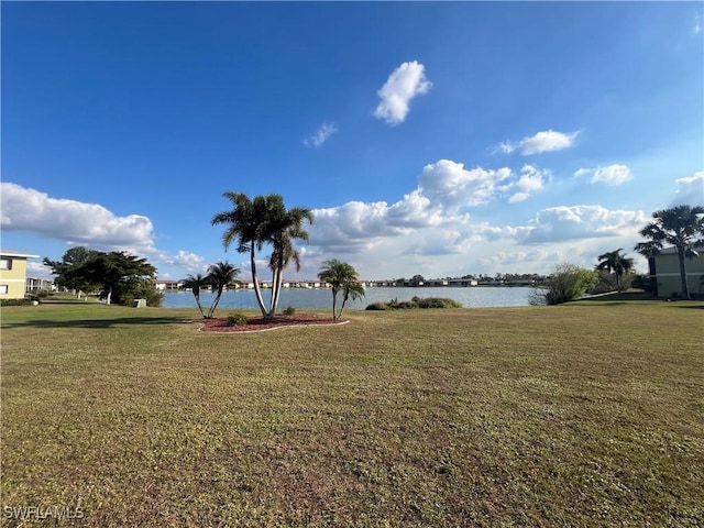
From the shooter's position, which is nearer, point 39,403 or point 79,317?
point 39,403

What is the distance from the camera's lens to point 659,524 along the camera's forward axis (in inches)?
103

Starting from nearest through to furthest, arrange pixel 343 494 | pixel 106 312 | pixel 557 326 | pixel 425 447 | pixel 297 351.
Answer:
pixel 343 494 → pixel 425 447 → pixel 297 351 → pixel 557 326 → pixel 106 312

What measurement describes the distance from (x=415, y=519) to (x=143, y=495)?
225 centimetres

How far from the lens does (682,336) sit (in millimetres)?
10773

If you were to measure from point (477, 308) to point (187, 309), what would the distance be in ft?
69.5

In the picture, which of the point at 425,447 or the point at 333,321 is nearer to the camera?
the point at 425,447

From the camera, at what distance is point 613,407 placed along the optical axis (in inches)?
194

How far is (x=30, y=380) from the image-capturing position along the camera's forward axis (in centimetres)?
630

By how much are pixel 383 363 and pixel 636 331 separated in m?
10.1

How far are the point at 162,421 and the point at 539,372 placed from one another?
21.4 ft

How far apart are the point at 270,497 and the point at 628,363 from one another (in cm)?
802

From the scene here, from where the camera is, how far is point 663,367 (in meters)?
7.01

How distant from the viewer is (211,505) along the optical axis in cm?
281

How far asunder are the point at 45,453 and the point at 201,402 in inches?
71.5

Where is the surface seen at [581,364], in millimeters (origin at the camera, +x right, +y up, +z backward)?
(4911, -2155, -7418)

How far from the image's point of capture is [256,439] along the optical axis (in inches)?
155

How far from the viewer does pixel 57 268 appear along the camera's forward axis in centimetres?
5250

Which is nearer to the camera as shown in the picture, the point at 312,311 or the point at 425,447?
the point at 425,447

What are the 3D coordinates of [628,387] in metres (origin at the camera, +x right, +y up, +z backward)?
(4.61, -2.06, -5.78)

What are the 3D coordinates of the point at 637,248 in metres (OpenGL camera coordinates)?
(29.63, 1.66, -35.97)

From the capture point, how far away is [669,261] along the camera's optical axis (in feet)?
124

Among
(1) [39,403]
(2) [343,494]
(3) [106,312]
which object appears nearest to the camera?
(2) [343,494]
